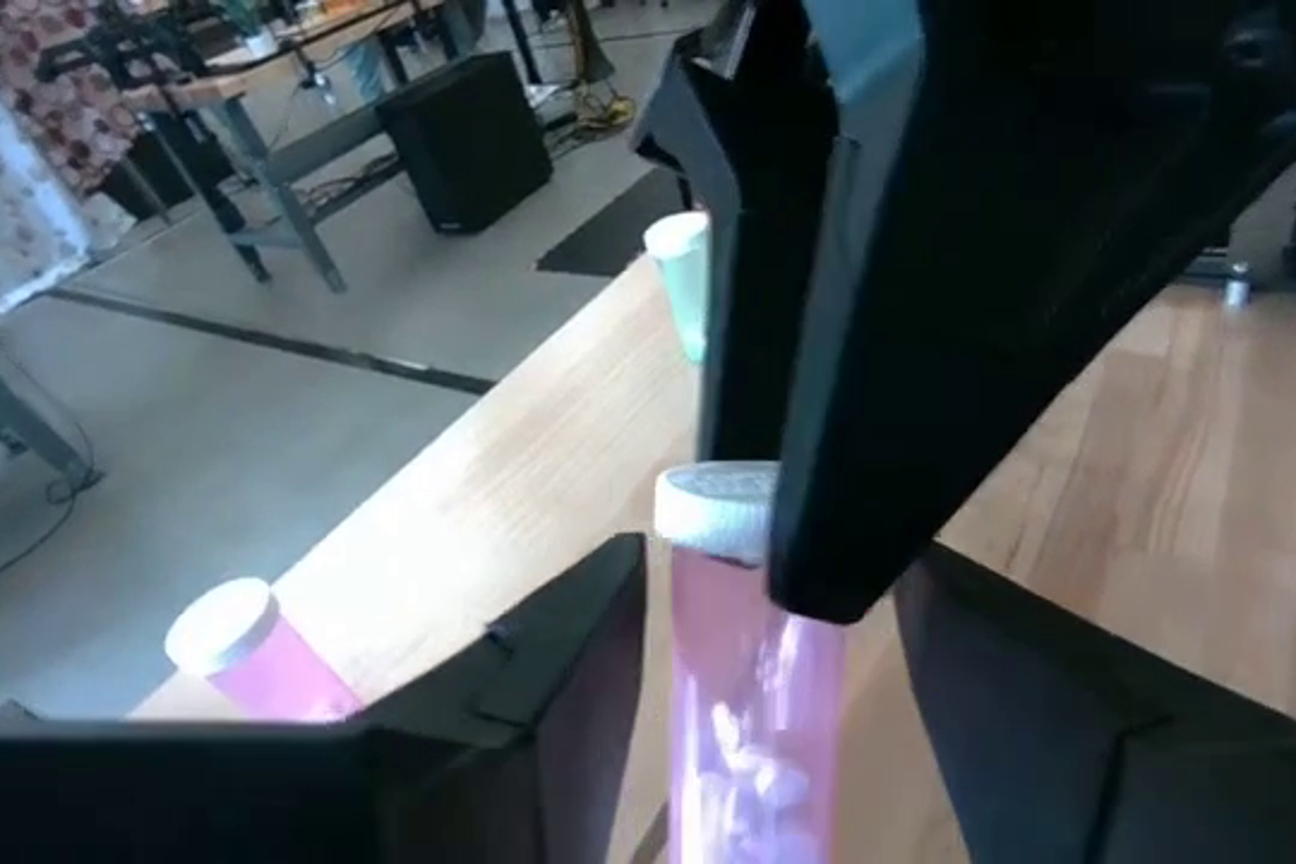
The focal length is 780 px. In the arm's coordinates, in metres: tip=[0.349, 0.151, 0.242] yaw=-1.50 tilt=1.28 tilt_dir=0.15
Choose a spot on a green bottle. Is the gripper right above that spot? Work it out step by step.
Green bottle: pixel (685, 274)
Going straight down, the gripper lands at: (787, 573)
Error right in the image ≈ -0.037 m
Error up in the image ≈ 0.219 m
Image right, in the arm's axes = (cos(yaw), sin(yaw)) = (cos(-1.50), sin(-1.50)) = (0.071, -0.997)
Image up, in the arm's axes = (-sin(yaw), cos(yaw)) = (0.997, 0.071)
Move = error right × image right + error up × image up = -0.037 × (0.071, -0.997) + 0.219 × (0.997, 0.071) = (0.216, 0.052) m
Goal = tip + move = (0.349, 0.151) + (0.216, 0.052) = (0.565, 0.203) m
Distance to move = √(0.216² + 0.052²) = 0.222 m
Lined up (within 0.02 m)? 0.222 ≥ 0.02, so no
